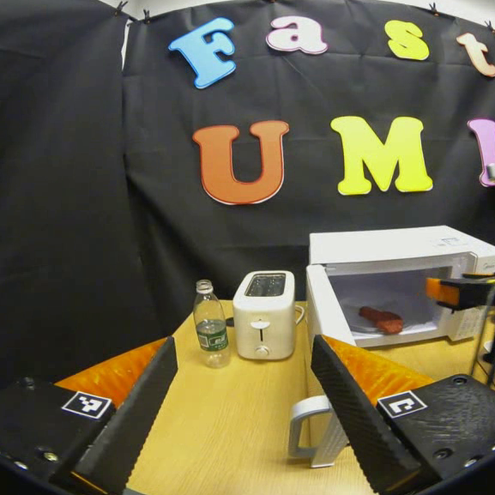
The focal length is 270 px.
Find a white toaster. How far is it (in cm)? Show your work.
Location: (264, 314)
Edge pixels: (233, 315), (295, 315)
Apparent size = 295 - 233 = 62 px
True size ~ 11.6 cm
Distance = focal length * true size / apparent size = 270 * 11.6 / 62 = 50.5 cm
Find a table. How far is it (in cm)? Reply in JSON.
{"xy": [228, 423], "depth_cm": 32.1}
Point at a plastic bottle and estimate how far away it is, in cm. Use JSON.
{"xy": [211, 324], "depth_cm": 46.4}
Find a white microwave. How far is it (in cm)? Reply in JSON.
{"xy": [400, 247], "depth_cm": 48.9}
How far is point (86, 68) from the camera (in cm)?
64.4
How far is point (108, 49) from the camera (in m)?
0.699
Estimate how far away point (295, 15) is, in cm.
76.3
